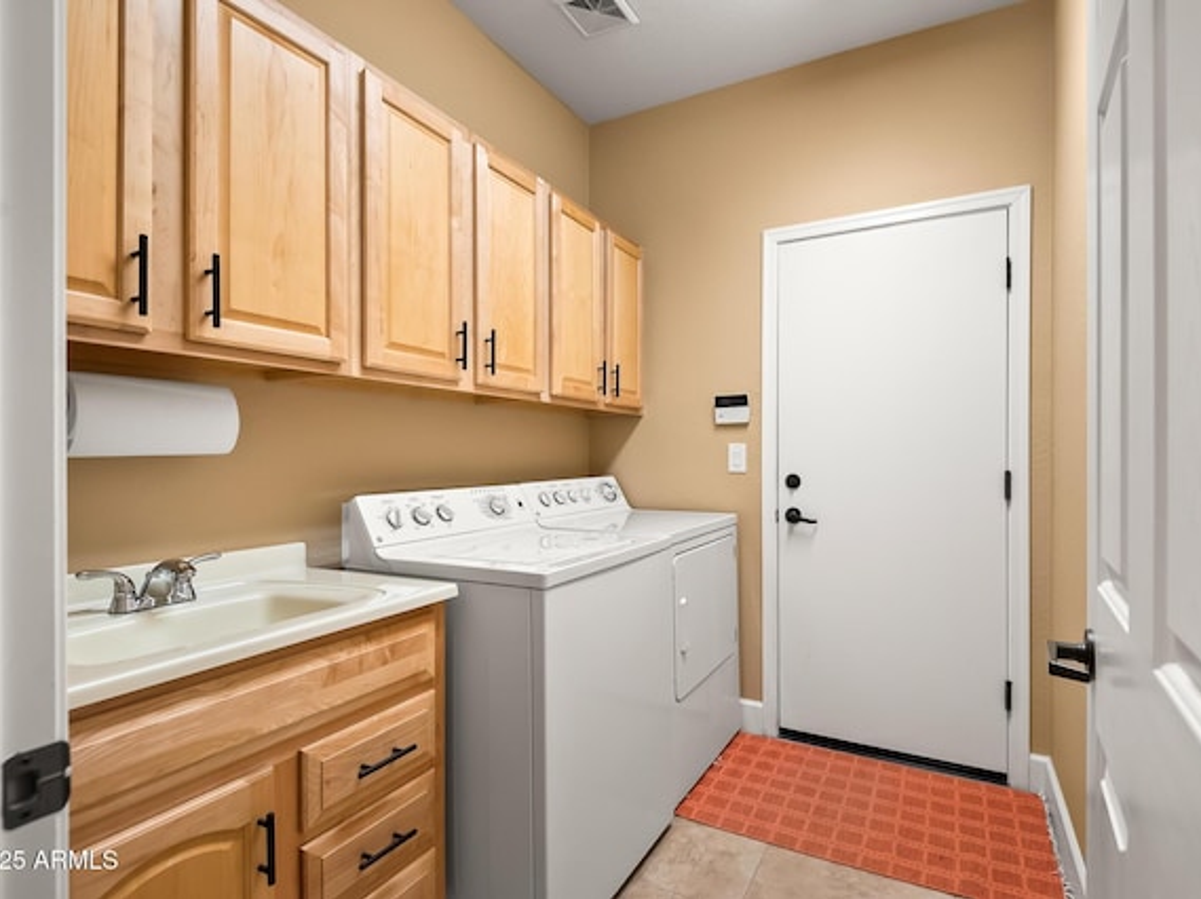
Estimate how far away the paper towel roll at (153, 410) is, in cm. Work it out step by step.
Edge pixels: (67, 415), (240, 415)
True span ≈ 35.6 cm
Span in the image = 240 - 67 = 173 px
Focal length ≈ 610 px
Distance from the camera = focal length · true span / span in the image = 610 · 35.6 / 173 = 125.5 cm
